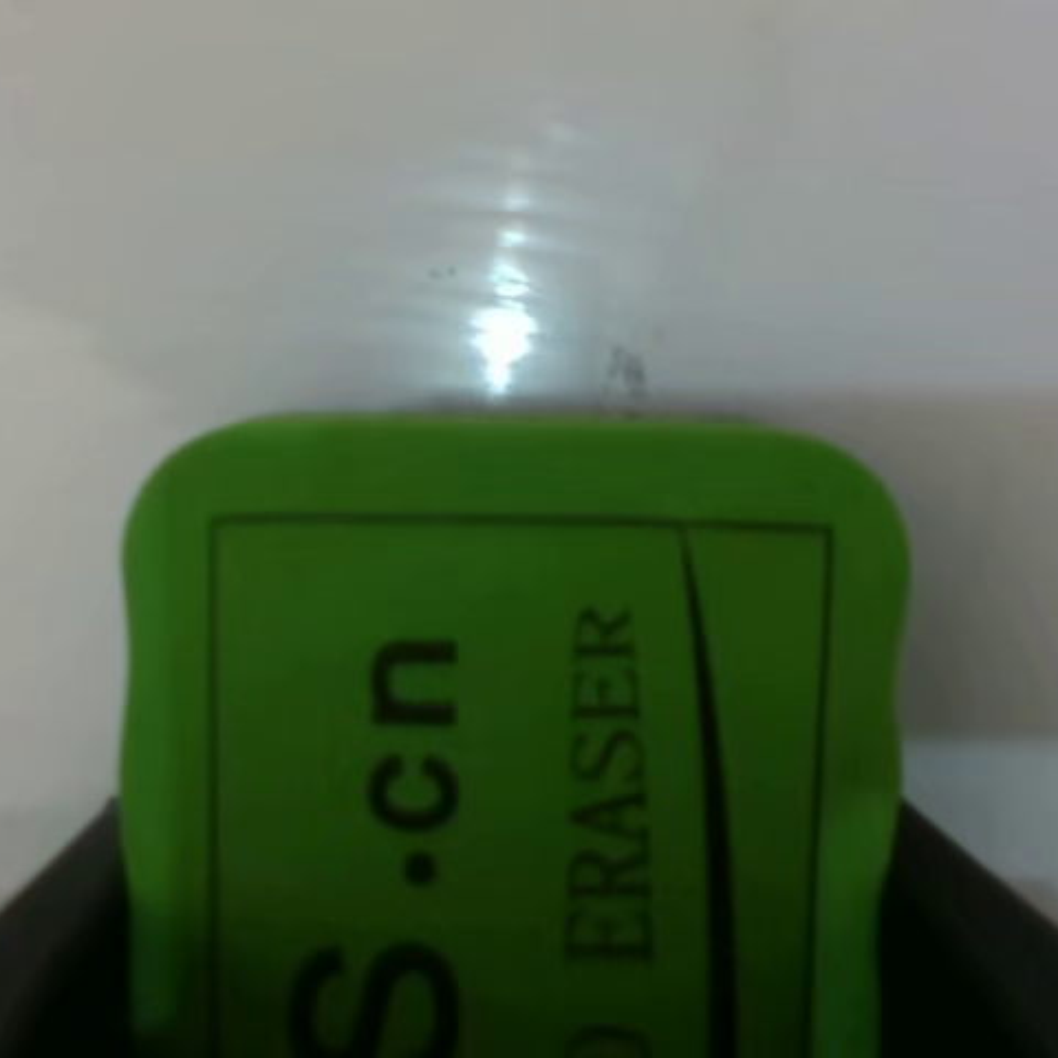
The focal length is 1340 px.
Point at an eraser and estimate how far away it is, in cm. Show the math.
Position in the image: (514, 730)
Endpoints: (122, 737), (895, 737)
Span in the image = 895 − 122 = 773 px
Real span ≈ 5.4 cm
Depth = focal length × real span / span in the image = 1340 × 5.4 / 773 = 9.4 cm
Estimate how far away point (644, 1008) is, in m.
0.10
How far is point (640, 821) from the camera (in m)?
0.09
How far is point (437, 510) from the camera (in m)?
0.09
